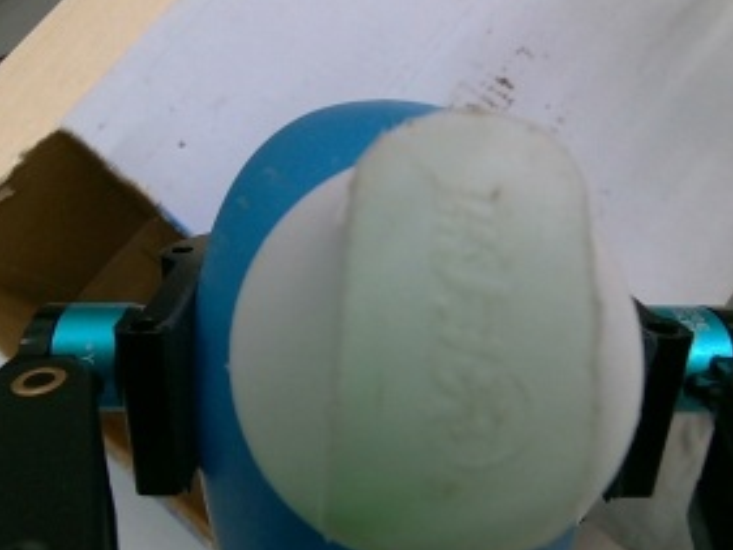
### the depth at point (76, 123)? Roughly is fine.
about 17 in

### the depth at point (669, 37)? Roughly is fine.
about 19 in

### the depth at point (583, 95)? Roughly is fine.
about 19 in

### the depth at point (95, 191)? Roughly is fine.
about 13 in

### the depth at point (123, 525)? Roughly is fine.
about 15 in

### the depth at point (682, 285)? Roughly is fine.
about 18 in

